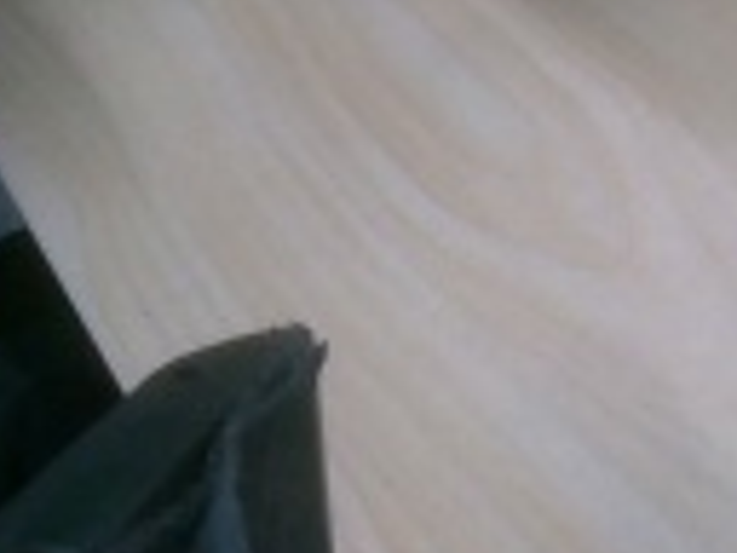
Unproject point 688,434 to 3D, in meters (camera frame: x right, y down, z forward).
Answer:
(0.038, 0.019, 0.146)

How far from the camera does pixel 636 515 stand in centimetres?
14.3

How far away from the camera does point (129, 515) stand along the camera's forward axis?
74mm

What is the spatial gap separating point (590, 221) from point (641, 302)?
16mm

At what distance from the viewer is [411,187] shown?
0.608 ft

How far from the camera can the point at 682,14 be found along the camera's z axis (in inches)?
7.29

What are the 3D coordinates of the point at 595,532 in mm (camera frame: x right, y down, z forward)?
(27, 30, 144)

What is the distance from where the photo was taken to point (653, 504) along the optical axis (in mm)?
143

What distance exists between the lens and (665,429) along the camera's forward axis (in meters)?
0.15

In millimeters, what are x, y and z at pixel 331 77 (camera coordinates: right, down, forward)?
(-5, -31, 204)

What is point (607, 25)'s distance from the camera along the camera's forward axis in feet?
0.62

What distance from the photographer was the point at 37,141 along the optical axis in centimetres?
21.9

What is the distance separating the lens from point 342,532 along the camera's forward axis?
0.16 m
